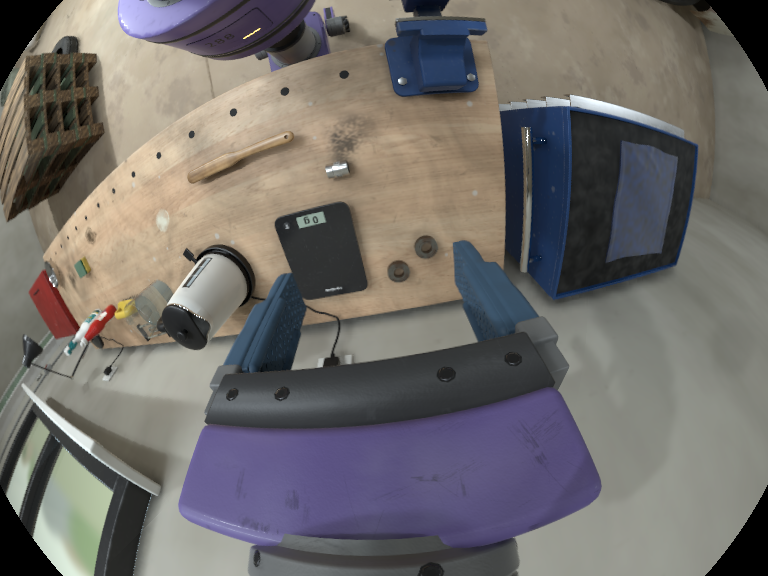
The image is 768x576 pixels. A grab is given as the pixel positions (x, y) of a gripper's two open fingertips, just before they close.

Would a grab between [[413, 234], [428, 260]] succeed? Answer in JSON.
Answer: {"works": true}

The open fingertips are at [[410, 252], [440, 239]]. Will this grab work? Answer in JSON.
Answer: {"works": true}

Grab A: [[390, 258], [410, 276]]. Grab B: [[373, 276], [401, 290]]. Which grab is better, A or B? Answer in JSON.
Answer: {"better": "A", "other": "misses"}

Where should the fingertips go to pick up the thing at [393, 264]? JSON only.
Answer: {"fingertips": [[382, 272], [414, 266]]}

